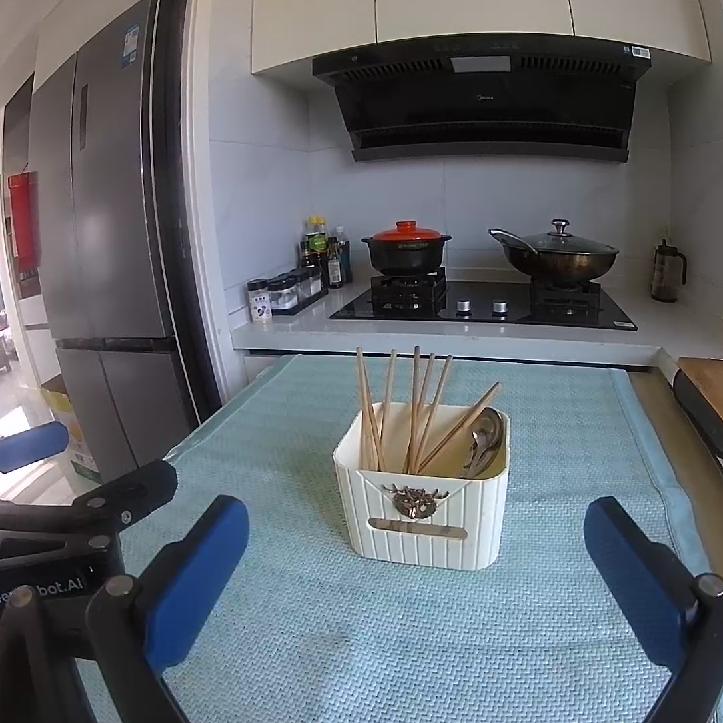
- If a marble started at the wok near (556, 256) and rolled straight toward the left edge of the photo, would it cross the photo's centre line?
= yes
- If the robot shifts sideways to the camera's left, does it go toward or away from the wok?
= away from
